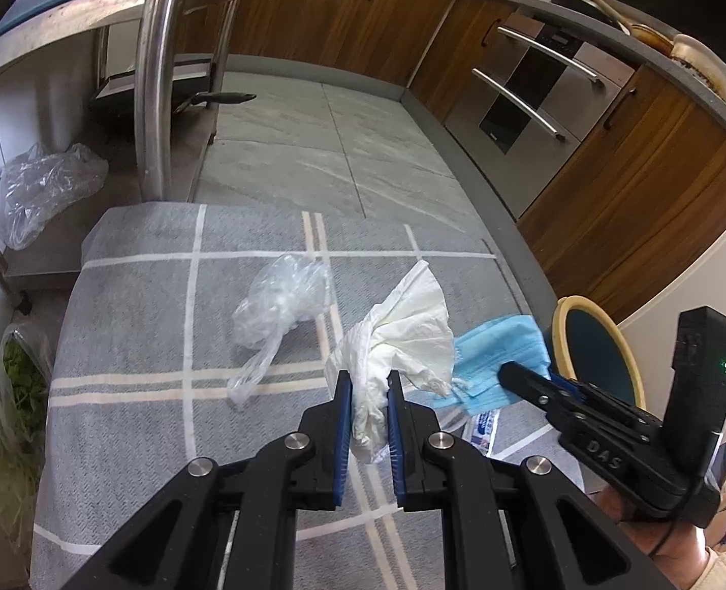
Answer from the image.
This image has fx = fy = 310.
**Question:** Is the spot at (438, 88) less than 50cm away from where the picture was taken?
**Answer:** no

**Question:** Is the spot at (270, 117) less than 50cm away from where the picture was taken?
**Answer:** no

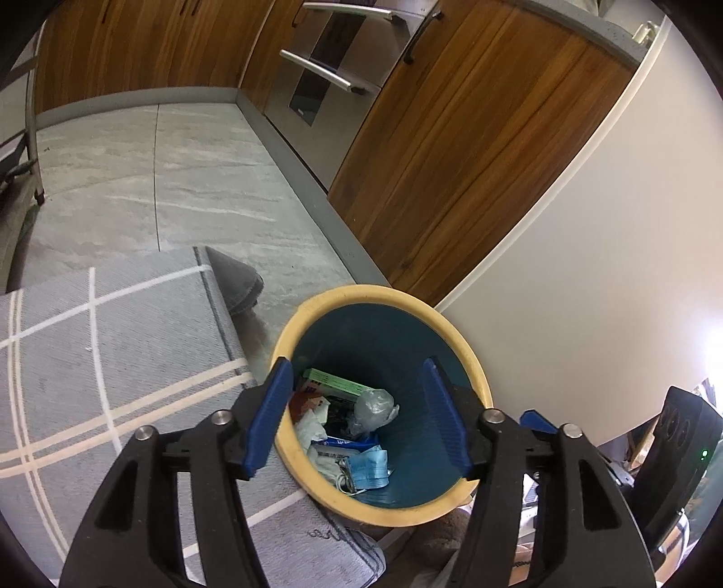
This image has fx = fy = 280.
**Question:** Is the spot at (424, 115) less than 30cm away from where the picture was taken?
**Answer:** no

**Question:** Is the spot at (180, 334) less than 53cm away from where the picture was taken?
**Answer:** yes

